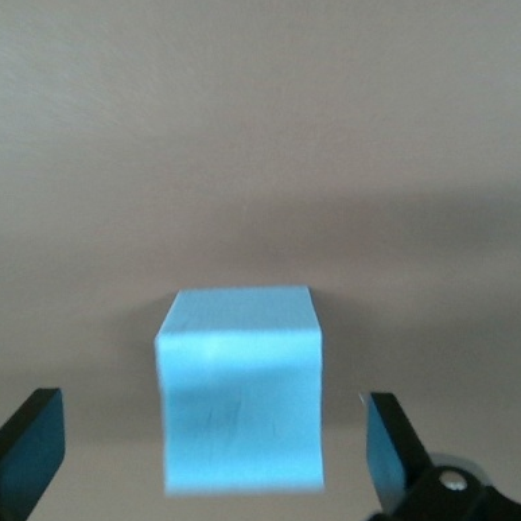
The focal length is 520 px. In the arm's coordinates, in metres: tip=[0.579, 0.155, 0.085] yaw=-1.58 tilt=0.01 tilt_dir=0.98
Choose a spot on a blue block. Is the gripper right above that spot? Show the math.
Blue block: pixel (238, 350)
Going straight down, the gripper lands at: (221, 400)
Error right in the image: about 0.006 m
Error up in the image: about 0.016 m
Image right, in the arm's axes = (cos(yaw), sin(yaw)) = (cos(-1.58), sin(-1.58)) = (-0.009, -1.000)
Image up, in the arm's axes = (-sin(yaw), cos(yaw)) = (1.000, -0.009)
Move = error right * image right + error up * image up = 0.006 * (-0.009, -1.000) + 0.016 * (1.000, -0.009) = (0.016, -0.006) m
New position = tip + move = (0.579, 0.155) + (0.016, -0.006) = (0.595, 0.149) m
Length of the move = sqrt(0.016^2 + (-0.006)^2) = 0.017 m
Lined up (within 0.02 m)? 0.017 < 0.02, so yes
